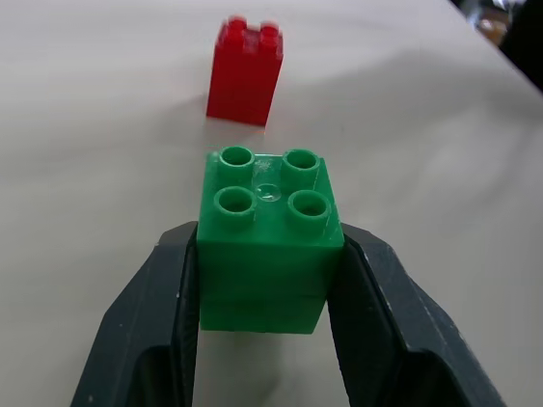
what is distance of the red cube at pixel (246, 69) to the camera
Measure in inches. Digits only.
7.1
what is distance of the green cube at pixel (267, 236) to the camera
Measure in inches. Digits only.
3.2
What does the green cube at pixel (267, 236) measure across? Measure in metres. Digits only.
0.032
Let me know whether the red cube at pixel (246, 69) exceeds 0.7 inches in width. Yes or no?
Yes
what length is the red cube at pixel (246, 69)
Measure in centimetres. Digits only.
4.6
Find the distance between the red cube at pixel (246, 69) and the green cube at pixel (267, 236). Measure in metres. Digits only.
0.122
